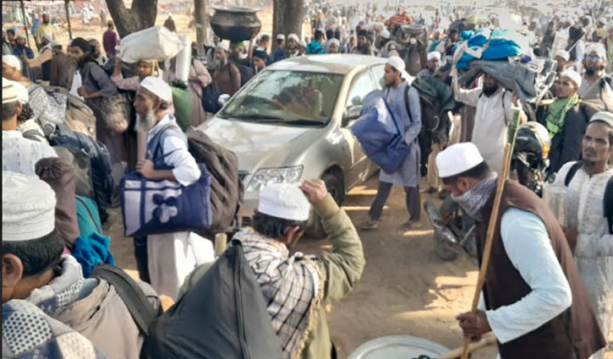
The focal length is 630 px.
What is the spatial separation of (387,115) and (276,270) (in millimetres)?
4304

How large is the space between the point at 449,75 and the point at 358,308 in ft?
15.0

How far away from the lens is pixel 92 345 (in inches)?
63.9

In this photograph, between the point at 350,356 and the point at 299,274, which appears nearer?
the point at 299,274

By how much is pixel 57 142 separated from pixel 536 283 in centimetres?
355

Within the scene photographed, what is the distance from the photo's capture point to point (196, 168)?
4.17 metres

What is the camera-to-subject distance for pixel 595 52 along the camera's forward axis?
323 inches

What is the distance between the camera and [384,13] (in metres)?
36.3

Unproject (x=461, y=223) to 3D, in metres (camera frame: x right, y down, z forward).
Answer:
(1.53, 0.43, 6.18)

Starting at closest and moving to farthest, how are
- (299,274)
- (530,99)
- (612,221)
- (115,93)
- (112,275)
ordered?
(112,275) < (299,274) < (612,221) < (530,99) < (115,93)

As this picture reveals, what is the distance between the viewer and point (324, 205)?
310cm

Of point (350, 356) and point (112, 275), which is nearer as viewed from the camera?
point (112, 275)

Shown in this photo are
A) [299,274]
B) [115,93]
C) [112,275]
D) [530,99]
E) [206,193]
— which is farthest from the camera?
[115,93]

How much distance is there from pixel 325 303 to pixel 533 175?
3541 mm

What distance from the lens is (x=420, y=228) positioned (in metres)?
7.23

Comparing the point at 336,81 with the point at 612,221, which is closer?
the point at 612,221

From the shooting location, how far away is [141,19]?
1273 cm

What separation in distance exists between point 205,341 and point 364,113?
504 centimetres

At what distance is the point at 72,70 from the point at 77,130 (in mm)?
6783

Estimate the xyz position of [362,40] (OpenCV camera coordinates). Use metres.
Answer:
(1.33, -3.33, 14.96)

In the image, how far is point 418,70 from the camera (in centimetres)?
1451

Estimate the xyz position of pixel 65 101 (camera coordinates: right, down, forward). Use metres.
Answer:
(-2.12, -0.68, 5.50)

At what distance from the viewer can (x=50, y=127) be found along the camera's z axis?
4852mm
